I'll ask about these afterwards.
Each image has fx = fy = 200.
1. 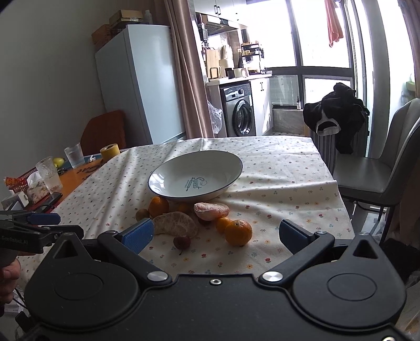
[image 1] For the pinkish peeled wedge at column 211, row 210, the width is twenty-seven millimetres.
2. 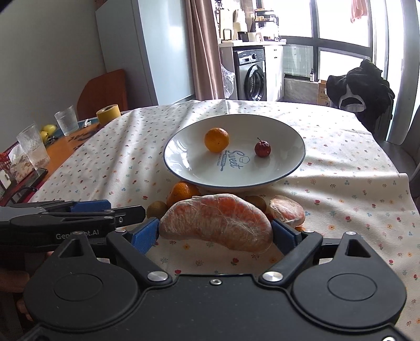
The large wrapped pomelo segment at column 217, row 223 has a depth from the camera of one hundred thirty millimetres.
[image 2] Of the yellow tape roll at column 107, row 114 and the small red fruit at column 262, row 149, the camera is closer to the small red fruit.
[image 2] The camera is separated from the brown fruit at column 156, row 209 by two hundred ten millimetres.
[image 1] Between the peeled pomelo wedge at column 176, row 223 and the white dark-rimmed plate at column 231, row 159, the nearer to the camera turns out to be the peeled pomelo wedge.
